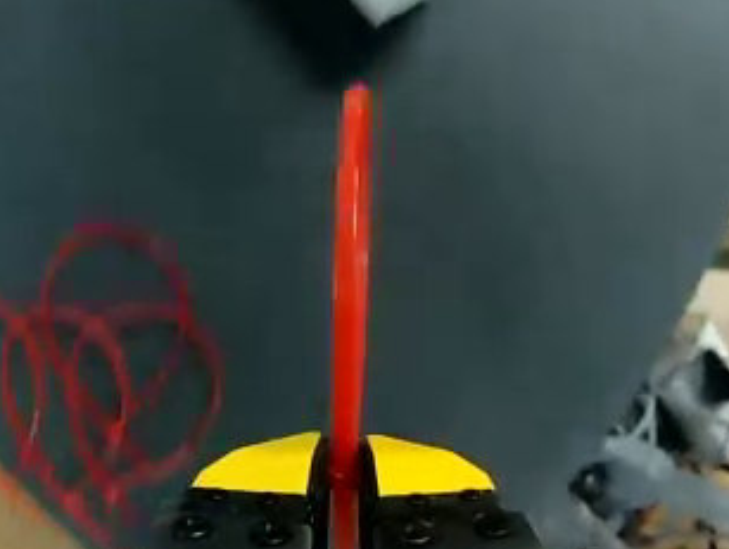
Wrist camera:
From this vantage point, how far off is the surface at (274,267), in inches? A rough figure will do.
13 in.
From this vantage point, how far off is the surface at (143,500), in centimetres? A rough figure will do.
29 cm.
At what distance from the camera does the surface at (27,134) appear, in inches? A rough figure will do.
11 in.
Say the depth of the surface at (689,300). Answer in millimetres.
444 mm.
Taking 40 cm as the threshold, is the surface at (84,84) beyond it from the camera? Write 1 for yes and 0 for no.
0
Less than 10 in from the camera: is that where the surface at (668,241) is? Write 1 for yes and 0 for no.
0
